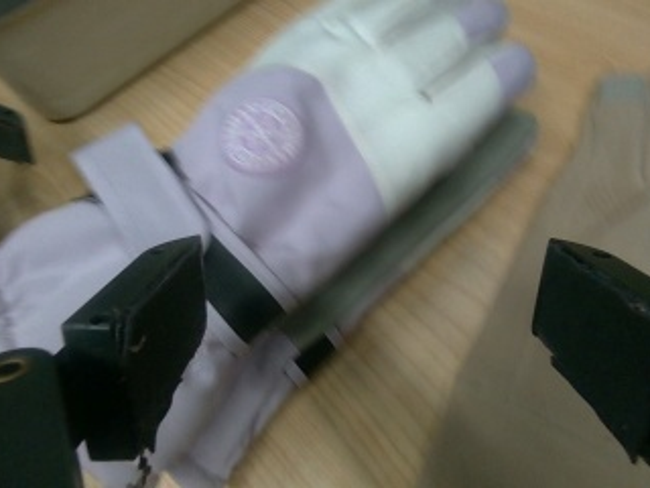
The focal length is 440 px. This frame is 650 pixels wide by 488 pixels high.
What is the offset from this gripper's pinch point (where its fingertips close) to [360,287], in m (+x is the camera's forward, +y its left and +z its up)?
(0.072, -0.006, -0.010)

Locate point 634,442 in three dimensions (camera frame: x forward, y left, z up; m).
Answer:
(0.069, -0.049, -0.031)

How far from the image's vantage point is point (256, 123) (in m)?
0.152

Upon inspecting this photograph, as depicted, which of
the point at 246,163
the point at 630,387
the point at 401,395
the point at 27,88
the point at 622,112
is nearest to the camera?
the point at 630,387

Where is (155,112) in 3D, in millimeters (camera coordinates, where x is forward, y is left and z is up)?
(285, 110, 85)

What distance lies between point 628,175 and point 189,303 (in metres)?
0.210

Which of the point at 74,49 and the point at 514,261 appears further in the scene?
the point at 74,49

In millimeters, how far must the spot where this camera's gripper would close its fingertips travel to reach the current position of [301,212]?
48

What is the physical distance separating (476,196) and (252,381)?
0.429 feet

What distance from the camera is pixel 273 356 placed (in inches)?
6.48

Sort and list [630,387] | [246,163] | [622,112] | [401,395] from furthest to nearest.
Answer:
[622,112] → [401,395] → [246,163] → [630,387]

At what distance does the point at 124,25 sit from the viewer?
0.276 m

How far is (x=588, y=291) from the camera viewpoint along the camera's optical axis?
8.0cm

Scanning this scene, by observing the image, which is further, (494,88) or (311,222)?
(494,88)

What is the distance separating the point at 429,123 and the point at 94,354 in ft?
0.450

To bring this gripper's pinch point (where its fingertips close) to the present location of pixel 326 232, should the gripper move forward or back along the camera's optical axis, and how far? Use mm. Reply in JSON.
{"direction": "forward", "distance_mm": 39}

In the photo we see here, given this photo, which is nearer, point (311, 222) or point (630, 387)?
point (630, 387)

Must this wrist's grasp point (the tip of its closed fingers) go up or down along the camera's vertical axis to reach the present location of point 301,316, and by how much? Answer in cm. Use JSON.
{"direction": "down", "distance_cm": 1.9}

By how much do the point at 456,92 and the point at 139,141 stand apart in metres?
0.121

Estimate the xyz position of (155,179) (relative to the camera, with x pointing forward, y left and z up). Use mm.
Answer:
(153, 59, 22)

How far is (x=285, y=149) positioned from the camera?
150 millimetres

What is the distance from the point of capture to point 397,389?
17.6cm

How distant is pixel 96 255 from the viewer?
15.3 centimetres

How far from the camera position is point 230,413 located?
160 mm

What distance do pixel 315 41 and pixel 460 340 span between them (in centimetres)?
13.3

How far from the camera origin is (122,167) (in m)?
0.156

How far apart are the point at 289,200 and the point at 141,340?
0.292 ft
